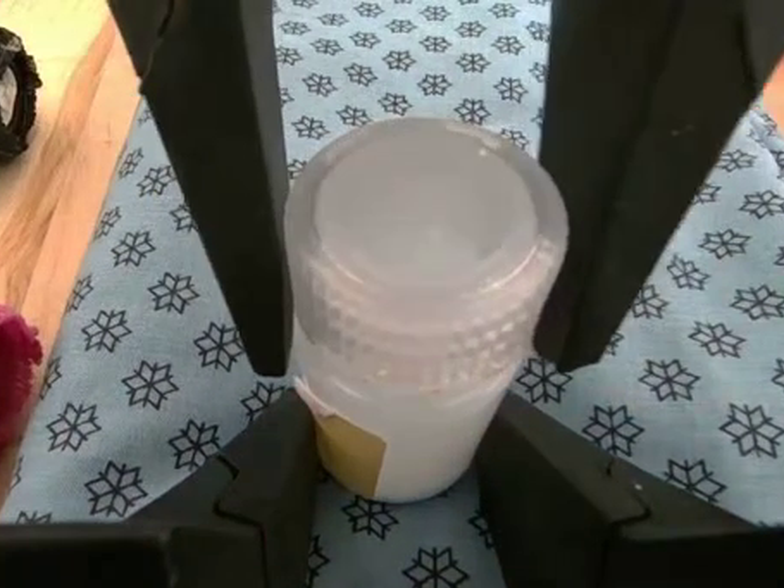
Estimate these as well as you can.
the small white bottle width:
3.0 cm
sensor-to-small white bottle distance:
6.3 cm
